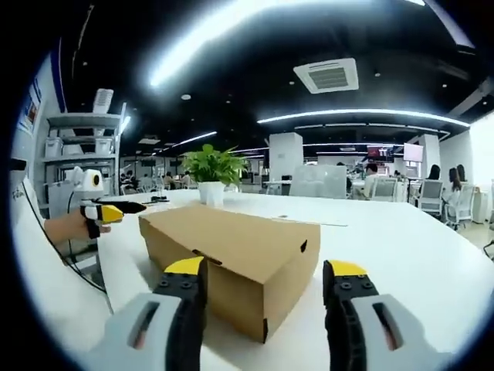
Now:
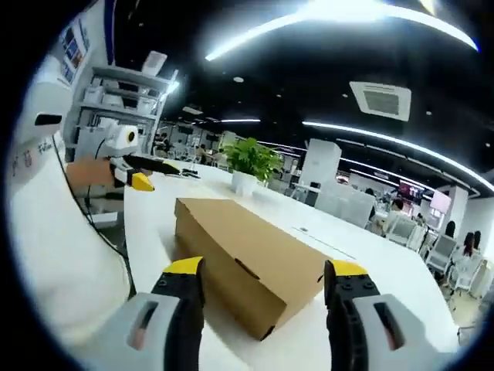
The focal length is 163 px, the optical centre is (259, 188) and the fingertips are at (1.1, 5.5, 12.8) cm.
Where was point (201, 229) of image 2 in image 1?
[169, 240]
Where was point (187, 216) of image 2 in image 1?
[153, 232]
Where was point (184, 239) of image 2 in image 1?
[157, 258]
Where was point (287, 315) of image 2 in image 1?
[283, 301]
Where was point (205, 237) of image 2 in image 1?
[175, 248]
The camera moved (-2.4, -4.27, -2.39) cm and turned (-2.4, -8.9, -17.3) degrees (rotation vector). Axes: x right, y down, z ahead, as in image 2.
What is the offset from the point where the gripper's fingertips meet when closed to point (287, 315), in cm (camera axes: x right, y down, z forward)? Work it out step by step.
In image 1: (283, 301)
Lens distortion: too large to triangulate
Depth by eye ≈ 14.5 cm
Right of the camera ≈ 3.3 cm
Down from the camera ≈ 14.9 cm
Offset = (right, down, depth) - fingertips = (3.3, 14.9, 14.5) - (1.1, 5.5, 12.8) = (2.2, 9.4, 1.7) cm
Is that point where the fingertips would close? no
